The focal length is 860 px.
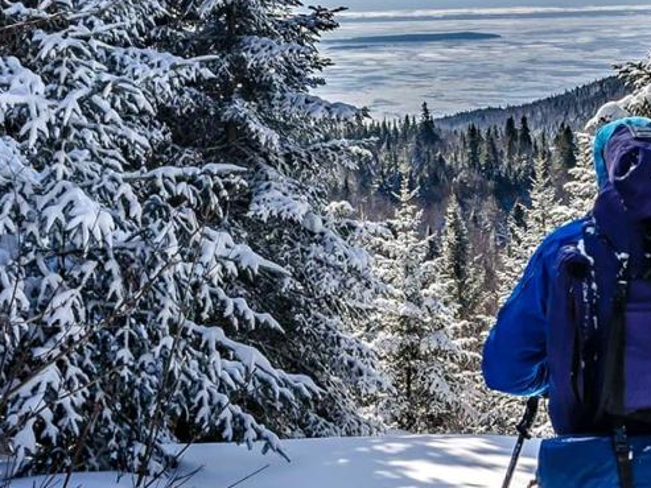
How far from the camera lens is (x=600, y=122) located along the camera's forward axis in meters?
8.25

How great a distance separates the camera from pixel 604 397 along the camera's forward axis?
226cm

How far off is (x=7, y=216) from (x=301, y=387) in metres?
4.69

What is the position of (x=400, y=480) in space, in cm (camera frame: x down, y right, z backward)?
(164, 54, -583)

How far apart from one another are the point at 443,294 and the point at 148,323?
83.0 ft

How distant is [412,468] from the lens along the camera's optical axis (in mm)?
6158

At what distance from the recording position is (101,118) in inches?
360

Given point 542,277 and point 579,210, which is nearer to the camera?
point 542,277

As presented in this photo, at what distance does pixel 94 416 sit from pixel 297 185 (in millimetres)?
9985

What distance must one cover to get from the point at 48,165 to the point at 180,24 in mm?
6191

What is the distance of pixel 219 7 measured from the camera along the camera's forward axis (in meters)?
13.8

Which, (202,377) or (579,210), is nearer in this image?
(202,377)

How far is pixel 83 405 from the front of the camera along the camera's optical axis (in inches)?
331

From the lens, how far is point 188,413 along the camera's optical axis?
10.1 meters

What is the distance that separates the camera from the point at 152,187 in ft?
32.3

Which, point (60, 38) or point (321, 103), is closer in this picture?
point (60, 38)

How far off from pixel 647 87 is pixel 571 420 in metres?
9.96

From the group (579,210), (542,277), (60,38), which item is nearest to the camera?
(542,277)

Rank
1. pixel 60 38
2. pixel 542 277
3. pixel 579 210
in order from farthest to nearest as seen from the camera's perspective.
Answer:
1. pixel 579 210
2. pixel 60 38
3. pixel 542 277

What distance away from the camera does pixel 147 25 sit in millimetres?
11720

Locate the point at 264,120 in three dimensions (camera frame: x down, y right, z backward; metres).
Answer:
(-1.85, -0.78, -13.98)

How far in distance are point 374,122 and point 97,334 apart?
9.85m

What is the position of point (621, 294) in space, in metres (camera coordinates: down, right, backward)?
(0.14, 0.81, -2.24)
